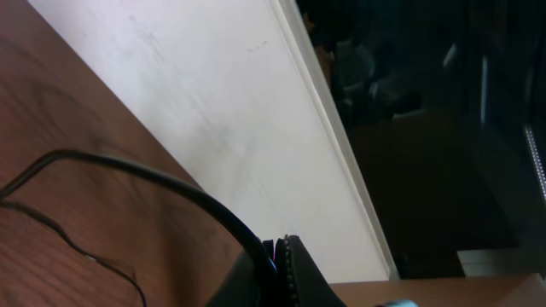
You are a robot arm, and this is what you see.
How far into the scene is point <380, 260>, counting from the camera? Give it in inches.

34.2in.

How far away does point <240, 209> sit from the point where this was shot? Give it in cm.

76.2cm.

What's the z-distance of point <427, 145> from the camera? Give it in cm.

111.4cm.

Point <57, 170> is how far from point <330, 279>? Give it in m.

0.903m.

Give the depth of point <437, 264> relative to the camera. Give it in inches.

35.7in.

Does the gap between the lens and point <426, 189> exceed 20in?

Yes.

